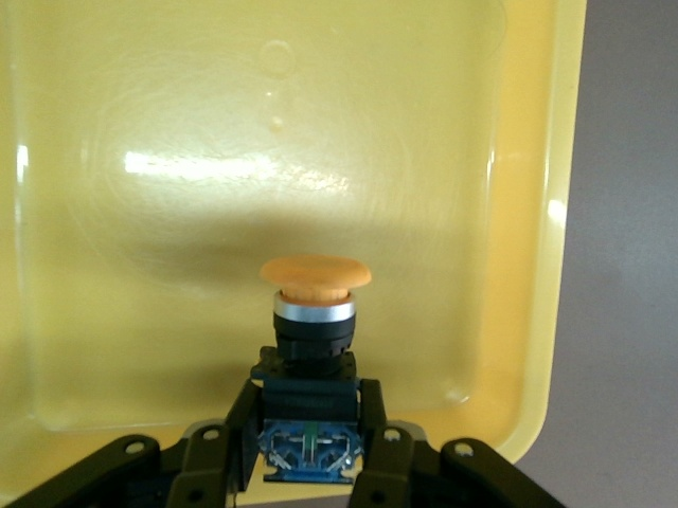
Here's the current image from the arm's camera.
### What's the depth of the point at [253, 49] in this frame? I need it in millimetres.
Estimated at 184mm.

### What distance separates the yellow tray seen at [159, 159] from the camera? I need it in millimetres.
Somewhere near 181mm.

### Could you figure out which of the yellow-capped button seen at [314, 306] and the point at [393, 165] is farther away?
Probably the point at [393, 165].

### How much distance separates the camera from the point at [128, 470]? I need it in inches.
Estimated at 4.0in.

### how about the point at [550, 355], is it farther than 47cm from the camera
No.

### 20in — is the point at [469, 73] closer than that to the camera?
Yes.

